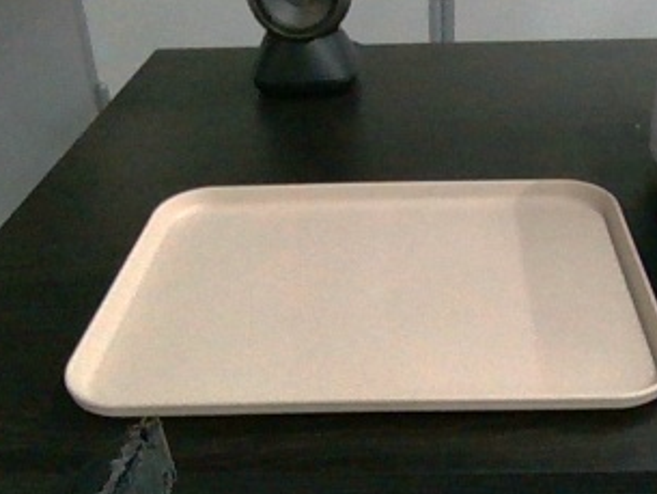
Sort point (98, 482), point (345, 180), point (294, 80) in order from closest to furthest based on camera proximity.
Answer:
point (98, 482) → point (345, 180) → point (294, 80)

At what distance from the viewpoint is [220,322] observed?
495 mm

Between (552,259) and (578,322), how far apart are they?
0.212 feet

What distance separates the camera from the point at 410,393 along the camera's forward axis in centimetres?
42.6

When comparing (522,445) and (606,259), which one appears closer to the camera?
(522,445)

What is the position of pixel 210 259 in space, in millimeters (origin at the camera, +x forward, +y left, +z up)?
(554, 72, -8)

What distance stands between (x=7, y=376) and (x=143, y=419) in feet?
0.285

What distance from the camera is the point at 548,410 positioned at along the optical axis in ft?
1.333

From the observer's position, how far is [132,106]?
2.566 feet

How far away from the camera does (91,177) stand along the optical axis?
673mm

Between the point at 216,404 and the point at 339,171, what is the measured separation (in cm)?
26.5

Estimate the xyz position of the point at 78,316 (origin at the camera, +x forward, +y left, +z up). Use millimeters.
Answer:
(515, 140, -39)

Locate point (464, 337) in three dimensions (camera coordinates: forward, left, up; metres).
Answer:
(0.459, -0.073, -0.049)

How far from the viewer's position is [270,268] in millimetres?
538

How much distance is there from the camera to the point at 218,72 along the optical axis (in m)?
0.842

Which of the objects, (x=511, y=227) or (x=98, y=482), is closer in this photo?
(x=98, y=482)

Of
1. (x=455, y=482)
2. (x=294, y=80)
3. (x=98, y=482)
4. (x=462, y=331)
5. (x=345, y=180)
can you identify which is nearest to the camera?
(x=98, y=482)

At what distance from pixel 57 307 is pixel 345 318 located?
0.559 feet

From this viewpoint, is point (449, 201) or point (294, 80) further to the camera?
point (294, 80)

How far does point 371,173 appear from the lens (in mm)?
640

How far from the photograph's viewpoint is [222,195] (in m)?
0.611

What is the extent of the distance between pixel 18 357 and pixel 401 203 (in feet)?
0.835

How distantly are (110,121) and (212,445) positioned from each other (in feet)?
1.364
